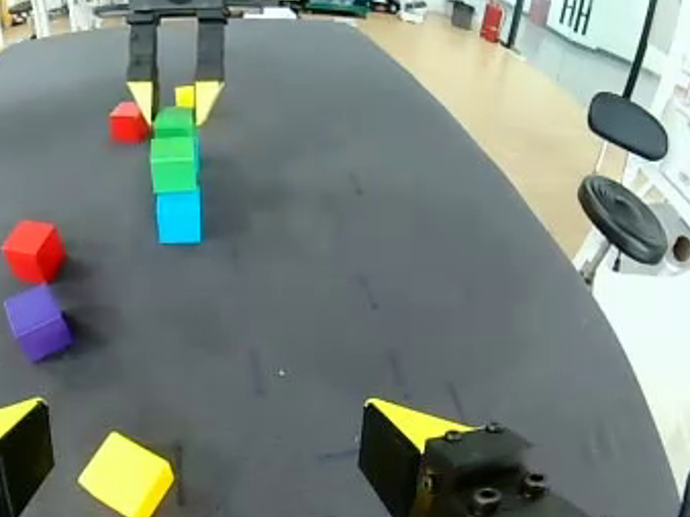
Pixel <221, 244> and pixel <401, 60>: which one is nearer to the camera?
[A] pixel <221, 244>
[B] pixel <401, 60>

[A] pixel <221, 244>

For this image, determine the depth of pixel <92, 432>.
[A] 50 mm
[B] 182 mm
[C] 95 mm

[B] 182 mm

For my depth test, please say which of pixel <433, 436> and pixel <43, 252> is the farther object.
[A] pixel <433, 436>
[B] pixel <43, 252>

[B] pixel <43, 252>

